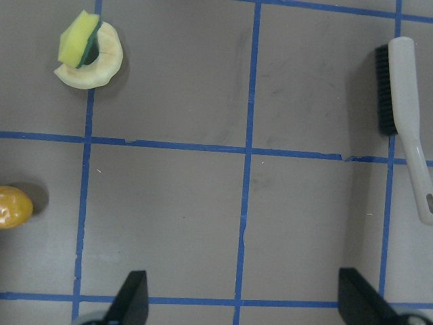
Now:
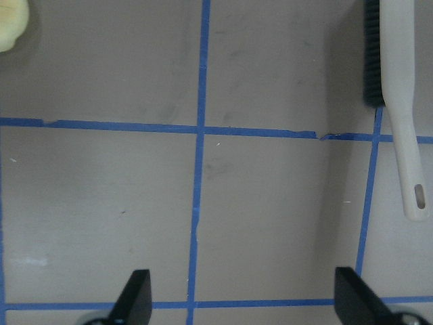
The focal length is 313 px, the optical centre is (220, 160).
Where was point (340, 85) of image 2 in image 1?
[360, 117]
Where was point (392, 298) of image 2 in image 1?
[413, 304]
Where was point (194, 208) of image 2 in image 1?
[241, 216]
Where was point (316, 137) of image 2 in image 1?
[341, 158]
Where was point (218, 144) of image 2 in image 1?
[262, 162]
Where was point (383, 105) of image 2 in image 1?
[395, 133]
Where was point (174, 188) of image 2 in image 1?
[225, 198]
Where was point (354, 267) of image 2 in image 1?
[378, 274]
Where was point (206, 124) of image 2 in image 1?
[253, 146]
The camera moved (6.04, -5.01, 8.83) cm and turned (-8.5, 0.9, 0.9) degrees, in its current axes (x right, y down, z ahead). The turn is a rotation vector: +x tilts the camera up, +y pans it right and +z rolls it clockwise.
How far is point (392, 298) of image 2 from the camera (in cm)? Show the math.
Same point in image 1: (413, 304)
Lens distortion: small
Corrected for the turn = (413, 304) rotated by (8.5, -0.9, -0.9) degrees = (398, 247)
Parallax in y = 247 − 298 = -51 px
Pixels from centre = 247 − 160 = 87 px
Depth = (focal length × move down − pixels from centre × move ahead) ÷ parallax = (313 × (-5.01) − 87 × 8.83) ÷ (-51) = (-1568.13 − 768.21) ÷ (-51) = -2336.34 ÷ (-51) = 45.8 cm
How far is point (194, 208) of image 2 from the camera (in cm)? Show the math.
Same point in image 1: (241, 216)
Lens distortion: small
Corrected for the turn = (241, 216) rotated by (8.5, -0.9, -0.9) degrees = (236, 169)
Parallax in x = 236 − 194 = 42 px
Pixels from centre = 236 − 220 = 16 px
Depth = (focal length × move right − pixels from centre × move ahead) ÷ parallax = (313 × 6.04 − 16 × 8.83) ÷ 42 = (1890.52 − 141.28) ÷ 42 = 1749.24 ÷ 42 = 41.6 cm
